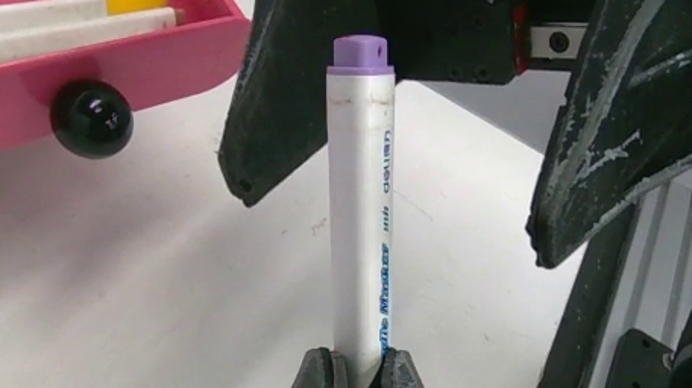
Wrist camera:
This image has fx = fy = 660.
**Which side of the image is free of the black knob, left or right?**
right

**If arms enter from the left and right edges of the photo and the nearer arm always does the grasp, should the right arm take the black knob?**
no

